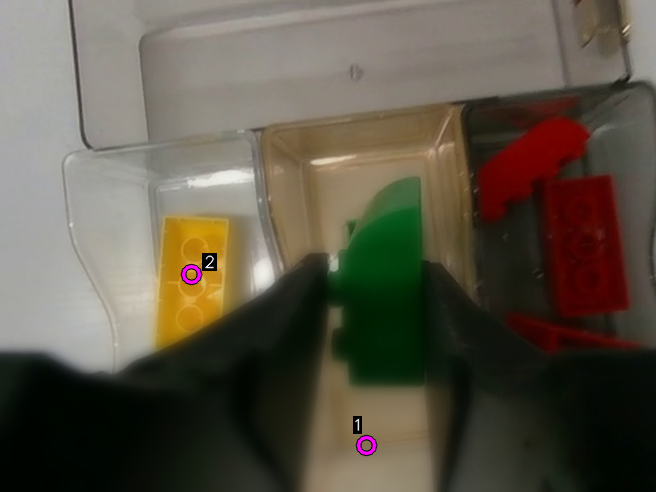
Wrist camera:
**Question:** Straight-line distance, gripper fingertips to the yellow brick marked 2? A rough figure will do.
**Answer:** about 134 mm

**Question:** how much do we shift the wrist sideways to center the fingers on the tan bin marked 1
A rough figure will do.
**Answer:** 7 mm left

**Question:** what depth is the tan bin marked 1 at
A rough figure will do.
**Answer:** about 269 mm

